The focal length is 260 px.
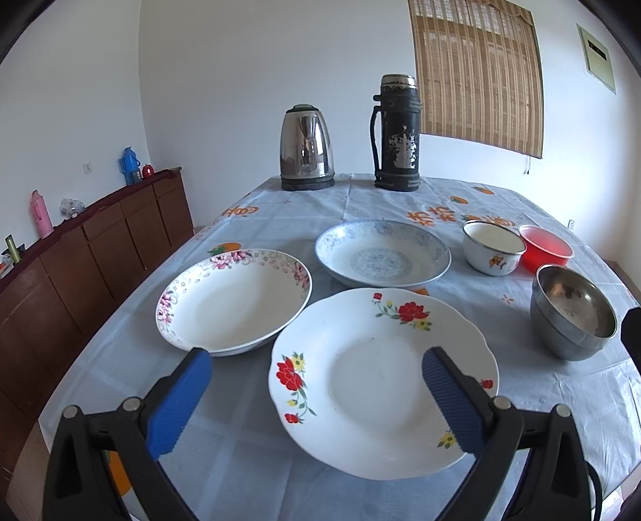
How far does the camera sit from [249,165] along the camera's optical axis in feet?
6.716

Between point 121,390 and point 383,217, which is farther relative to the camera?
point 383,217

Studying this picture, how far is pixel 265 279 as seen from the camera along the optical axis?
1.026 feet

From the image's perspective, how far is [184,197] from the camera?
7.464ft

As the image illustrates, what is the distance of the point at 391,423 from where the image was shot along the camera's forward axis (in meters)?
0.155

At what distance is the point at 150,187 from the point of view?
5.891 ft

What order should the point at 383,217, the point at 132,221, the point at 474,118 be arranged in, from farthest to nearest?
the point at 132,221
the point at 474,118
the point at 383,217

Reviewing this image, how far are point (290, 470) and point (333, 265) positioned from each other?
0.242m

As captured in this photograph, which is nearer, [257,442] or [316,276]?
[257,442]

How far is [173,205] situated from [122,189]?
56.2 cm

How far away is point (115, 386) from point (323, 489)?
22.1 centimetres

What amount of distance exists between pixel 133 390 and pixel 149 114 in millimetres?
2853

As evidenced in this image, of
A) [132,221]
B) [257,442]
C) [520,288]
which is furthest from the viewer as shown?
[132,221]

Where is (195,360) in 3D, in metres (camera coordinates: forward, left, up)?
(0.089, 0.051, -0.040)

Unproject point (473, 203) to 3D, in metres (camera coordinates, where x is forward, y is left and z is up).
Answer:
(0.590, -0.412, 0.159)

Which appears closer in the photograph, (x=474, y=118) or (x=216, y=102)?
(x=474, y=118)

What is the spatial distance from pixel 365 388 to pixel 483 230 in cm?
32.6

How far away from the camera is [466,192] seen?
26.88 inches

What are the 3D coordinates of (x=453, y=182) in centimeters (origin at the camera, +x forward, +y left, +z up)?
(78.0, -46.7, 27.9)

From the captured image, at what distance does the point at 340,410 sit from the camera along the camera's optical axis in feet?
0.544

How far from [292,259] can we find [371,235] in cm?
14.7

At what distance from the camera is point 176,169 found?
2082mm

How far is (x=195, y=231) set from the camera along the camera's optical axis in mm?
2500
